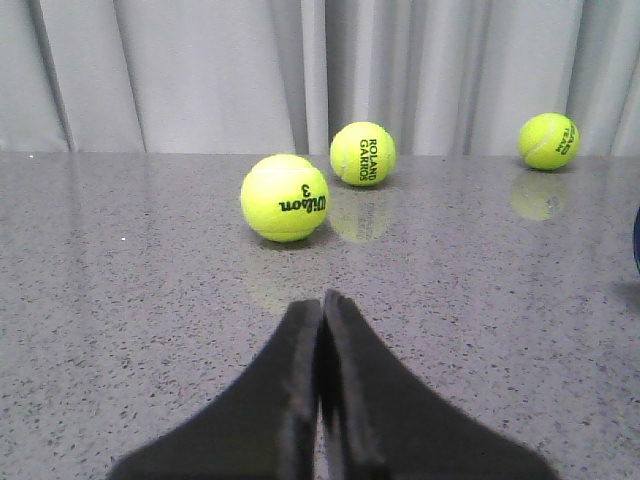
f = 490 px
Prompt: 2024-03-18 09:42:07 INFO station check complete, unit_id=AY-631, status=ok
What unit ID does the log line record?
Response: AY-631

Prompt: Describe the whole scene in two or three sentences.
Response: Three yellow-green tennis balls sit on a speckled grey surface, with a pale, vertically ridged backdrop behind them. A dark pointed shape rises from the bottom edge of the view, and part of a dark blue object shows at the right edge.

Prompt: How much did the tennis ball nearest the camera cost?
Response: The photo can't tell.

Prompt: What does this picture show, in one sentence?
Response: It shows tennis balls spread out on a speckled countertop-like surface in front of a pale backdrop.

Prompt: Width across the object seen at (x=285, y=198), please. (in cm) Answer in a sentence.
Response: The width across the object seen at (x=285, y=198) works out to 6.4 cm.

